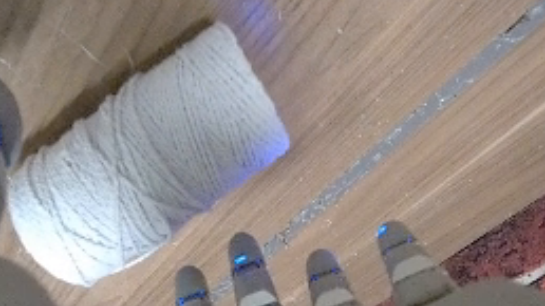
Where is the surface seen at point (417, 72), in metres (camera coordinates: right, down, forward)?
(0.072, -0.035, 0.258)

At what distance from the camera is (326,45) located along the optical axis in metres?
0.217

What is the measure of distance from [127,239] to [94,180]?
24 millimetres

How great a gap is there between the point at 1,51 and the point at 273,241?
0.696 feet

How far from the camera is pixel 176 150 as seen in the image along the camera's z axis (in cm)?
15.8

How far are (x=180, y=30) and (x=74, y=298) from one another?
181mm

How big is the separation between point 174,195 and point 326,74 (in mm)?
100

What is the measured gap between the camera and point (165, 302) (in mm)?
332

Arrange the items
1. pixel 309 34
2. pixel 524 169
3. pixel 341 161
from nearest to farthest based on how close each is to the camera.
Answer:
pixel 309 34, pixel 341 161, pixel 524 169

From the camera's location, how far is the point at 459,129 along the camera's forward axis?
1.047 ft

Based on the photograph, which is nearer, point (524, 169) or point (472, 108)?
point (472, 108)

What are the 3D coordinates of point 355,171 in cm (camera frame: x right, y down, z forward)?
(5.1, 1.3, 30.4)

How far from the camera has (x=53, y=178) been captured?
0.162 meters

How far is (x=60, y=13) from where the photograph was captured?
157 millimetres

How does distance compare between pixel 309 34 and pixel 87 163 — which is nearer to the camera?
pixel 87 163

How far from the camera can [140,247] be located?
0.573 ft

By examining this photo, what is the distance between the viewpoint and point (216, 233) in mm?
290
